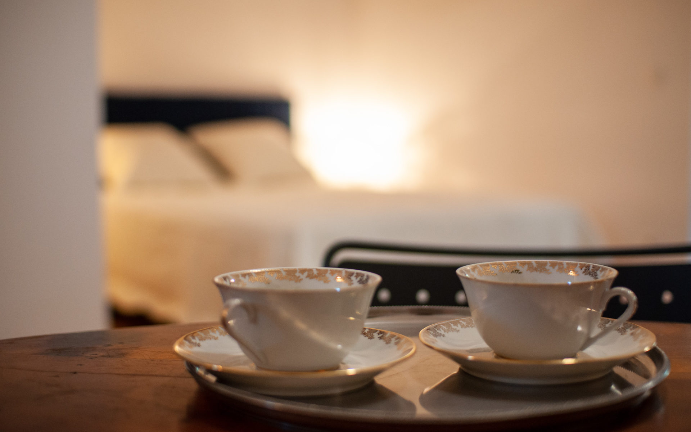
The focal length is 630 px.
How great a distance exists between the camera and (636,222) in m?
3.33

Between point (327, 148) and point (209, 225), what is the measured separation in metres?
2.52

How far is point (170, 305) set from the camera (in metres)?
2.57

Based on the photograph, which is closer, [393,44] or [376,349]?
[376,349]

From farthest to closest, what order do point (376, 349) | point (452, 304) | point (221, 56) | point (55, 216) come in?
point (221, 56)
point (55, 216)
point (452, 304)
point (376, 349)

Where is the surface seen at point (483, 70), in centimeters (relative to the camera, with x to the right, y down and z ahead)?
(89, -93, 405)

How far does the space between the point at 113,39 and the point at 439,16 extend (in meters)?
2.13

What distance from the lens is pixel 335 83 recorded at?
4.89m

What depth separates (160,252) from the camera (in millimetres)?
2641

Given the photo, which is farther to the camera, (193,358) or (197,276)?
(197,276)

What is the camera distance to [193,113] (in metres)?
4.11

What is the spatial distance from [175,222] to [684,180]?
2.42m

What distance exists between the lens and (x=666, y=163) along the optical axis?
3162 mm

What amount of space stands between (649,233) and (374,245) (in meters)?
2.53

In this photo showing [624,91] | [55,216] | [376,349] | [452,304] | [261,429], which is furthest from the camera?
[624,91]

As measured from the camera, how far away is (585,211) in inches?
141

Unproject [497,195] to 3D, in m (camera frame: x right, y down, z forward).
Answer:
(0.79, -0.11, 3.29)

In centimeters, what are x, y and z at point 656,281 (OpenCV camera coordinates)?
(52, 11, 106)

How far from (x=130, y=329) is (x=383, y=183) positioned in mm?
4156

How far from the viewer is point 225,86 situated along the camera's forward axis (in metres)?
4.35

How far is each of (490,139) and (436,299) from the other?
309 cm

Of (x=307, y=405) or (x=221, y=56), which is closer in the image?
(x=307, y=405)

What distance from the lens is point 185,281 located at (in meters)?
2.47
